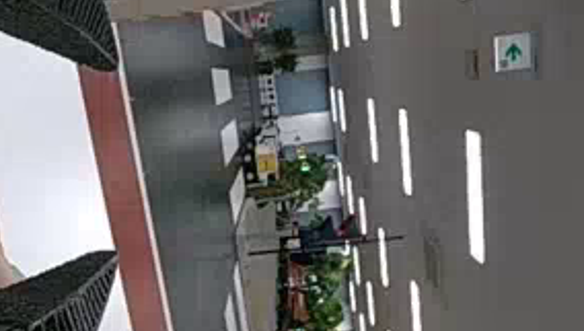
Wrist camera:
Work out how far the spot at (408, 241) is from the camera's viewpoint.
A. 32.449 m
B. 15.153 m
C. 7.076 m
C.
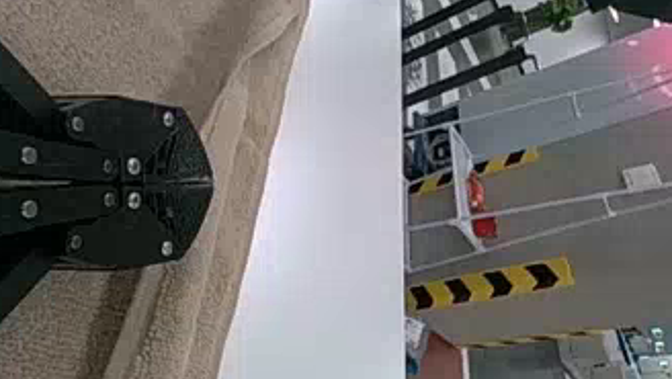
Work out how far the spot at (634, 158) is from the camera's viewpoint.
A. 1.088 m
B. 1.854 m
B.
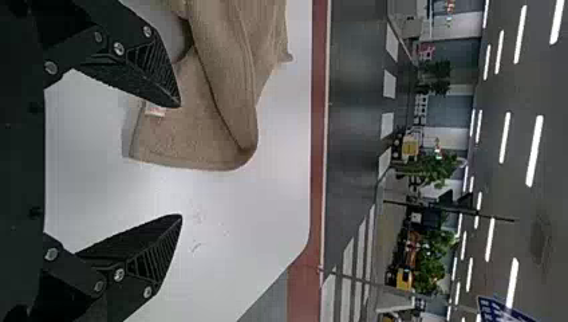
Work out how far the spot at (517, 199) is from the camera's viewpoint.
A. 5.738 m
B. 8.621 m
A.
